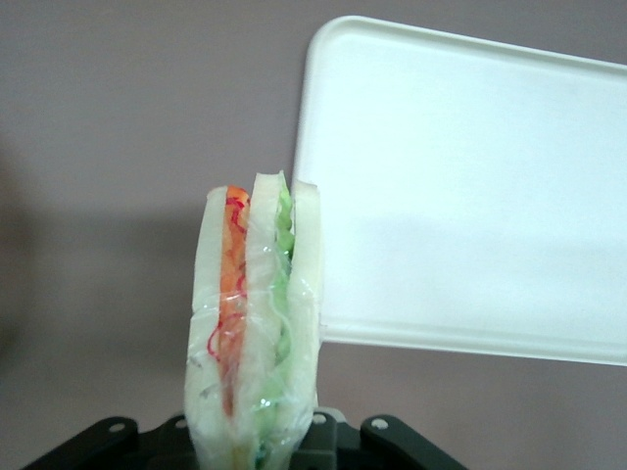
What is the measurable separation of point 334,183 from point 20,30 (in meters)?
0.262

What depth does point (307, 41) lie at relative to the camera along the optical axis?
0.991 ft

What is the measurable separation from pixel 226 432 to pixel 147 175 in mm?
264

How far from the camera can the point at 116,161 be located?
30.4cm

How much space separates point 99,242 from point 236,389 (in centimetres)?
27.3

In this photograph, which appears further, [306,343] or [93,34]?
[93,34]

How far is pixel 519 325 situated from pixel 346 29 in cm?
30.4

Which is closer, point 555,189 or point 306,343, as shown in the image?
point 306,343

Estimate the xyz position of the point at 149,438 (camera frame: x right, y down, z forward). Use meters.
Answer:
(-0.049, 0.058, 0.110)

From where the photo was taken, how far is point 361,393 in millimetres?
354

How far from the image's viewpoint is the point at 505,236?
34.0cm

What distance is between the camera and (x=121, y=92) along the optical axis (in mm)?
296

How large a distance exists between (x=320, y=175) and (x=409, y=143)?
7.9 cm

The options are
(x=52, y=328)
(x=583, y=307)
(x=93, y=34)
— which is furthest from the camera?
(x=583, y=307)

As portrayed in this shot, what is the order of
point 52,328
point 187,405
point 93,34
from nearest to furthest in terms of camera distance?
point 187,405, point 93,34, point 52,328

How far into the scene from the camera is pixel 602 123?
33.2 centimetres

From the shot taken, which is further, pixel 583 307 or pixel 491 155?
pixel 583 307

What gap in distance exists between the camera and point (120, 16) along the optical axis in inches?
11.32

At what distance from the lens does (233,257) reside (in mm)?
114

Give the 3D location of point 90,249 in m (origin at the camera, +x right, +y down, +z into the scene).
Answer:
(-0.187, 0.008, 0.314)

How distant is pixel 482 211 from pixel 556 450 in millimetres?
261

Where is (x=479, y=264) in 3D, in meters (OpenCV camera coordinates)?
(0.148, 0.023, 0.342)

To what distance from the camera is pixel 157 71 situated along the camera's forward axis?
29.6cm
